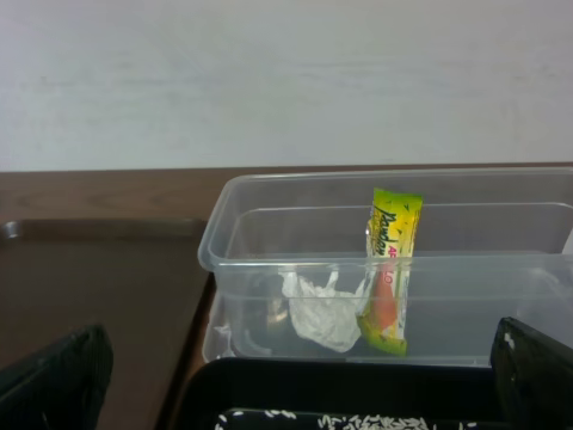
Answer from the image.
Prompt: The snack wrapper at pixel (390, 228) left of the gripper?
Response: no

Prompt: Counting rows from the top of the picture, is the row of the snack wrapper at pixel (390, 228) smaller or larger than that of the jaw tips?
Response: smaller

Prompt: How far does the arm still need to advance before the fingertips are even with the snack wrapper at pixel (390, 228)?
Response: approx. 218 mm

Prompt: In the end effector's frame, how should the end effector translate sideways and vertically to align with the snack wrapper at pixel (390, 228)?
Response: 80 mm to the right and 75 mm down

